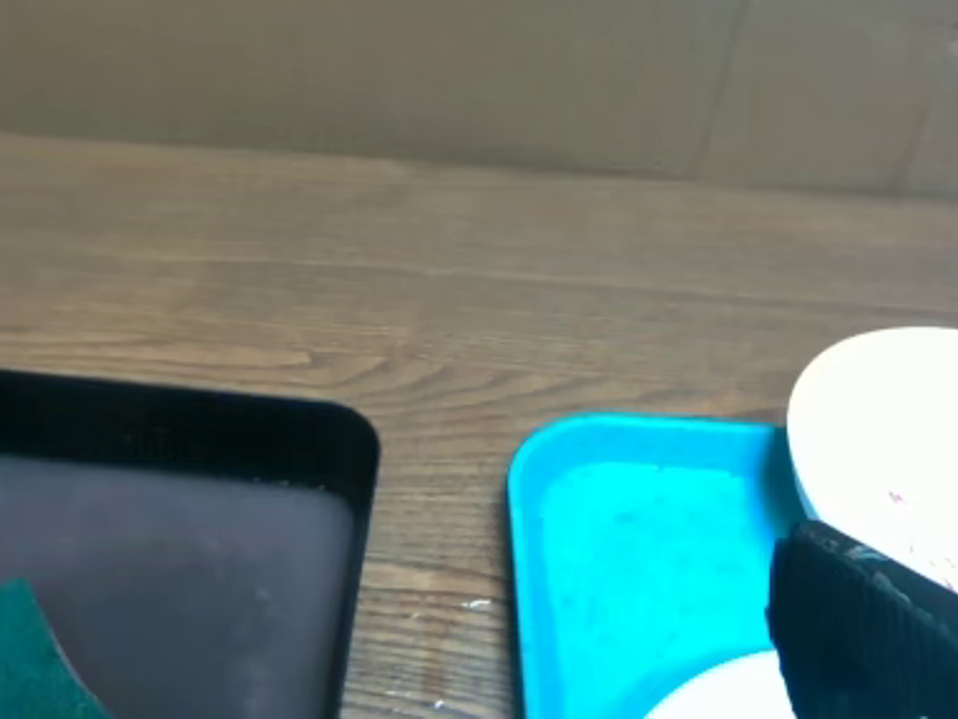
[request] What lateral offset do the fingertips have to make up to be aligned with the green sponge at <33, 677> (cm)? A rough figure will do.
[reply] Left 9 cm.
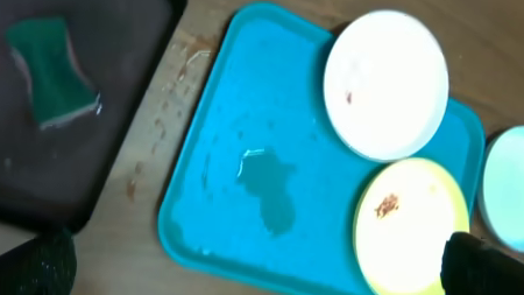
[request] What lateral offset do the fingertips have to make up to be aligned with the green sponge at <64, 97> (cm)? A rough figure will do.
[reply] Left 17 cm.
